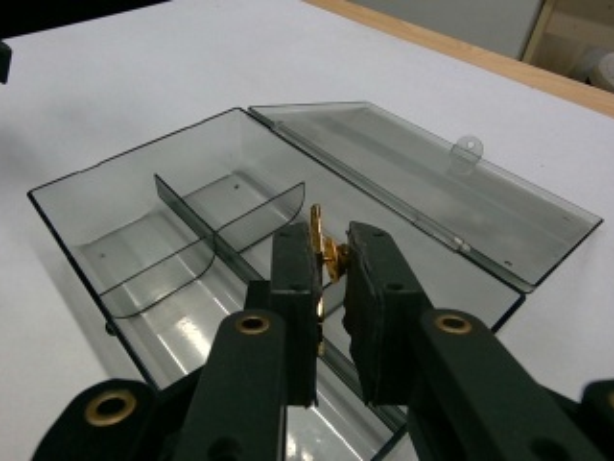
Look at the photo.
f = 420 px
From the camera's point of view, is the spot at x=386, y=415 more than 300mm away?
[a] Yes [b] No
b

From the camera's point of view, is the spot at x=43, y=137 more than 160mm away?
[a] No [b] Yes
b

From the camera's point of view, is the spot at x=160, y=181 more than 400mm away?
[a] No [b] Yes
a

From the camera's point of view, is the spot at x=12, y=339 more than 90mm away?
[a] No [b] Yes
b

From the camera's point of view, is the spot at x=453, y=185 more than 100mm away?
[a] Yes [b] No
a

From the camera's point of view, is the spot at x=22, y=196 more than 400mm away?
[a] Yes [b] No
b

